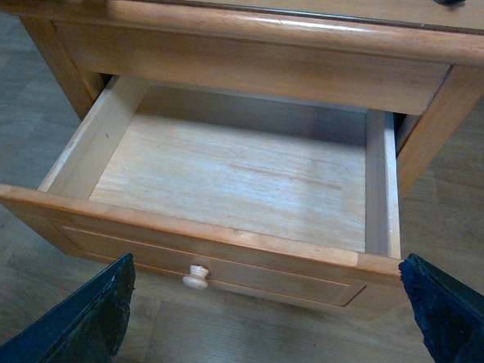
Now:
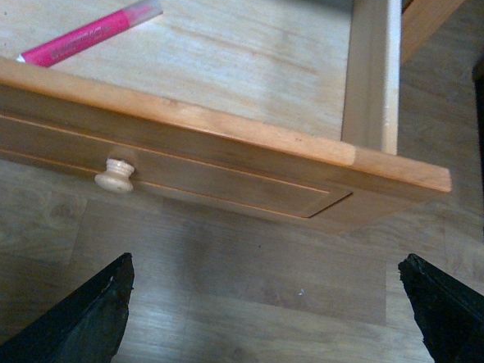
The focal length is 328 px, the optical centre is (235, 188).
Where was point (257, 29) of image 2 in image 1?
[293, 161]
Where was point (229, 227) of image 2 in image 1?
[284, 323]
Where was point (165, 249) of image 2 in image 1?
[227, 344]
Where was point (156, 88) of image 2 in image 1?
[220, 211]
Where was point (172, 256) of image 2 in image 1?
[233, 351]
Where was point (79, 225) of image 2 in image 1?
[153, 322]
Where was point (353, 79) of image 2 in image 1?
[370, 193]
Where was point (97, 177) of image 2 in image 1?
[184, 278]
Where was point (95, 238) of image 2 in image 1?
[166, 334]
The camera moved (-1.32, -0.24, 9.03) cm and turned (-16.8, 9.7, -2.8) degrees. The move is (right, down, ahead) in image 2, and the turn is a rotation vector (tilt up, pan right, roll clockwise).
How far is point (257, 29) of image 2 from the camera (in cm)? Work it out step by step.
Match in image 1: (293, 161)
Lens distortion: small
Without the rotation = (293, 161) rotated by (16.8, -9.7, 2.8) degrees = (242, 62)
Disparity in y = 62 - 29 = 33 px
Pixels from centre = 62 - 188 = -126 px
Depth = (focal length × move down - pixels from centre × move ahead) / disparity = (328 × (-0.24) - (-126) × 9.03) / 33 = (-78.72 - (-1137.78)) / 33 = 1059.06 / 33 = 32.1 cm
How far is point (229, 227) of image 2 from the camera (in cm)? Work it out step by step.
Match in image 1: (284, 323)
Lens distortion: small
Without the rotation = (284, 323) rotated by (16.8, -9.7, 2.8) degrees = (222, 220)
Disparity in x = 222 - 229 = -7 px, too small to triangulate
Depth by eye ≈ 54.7 cm
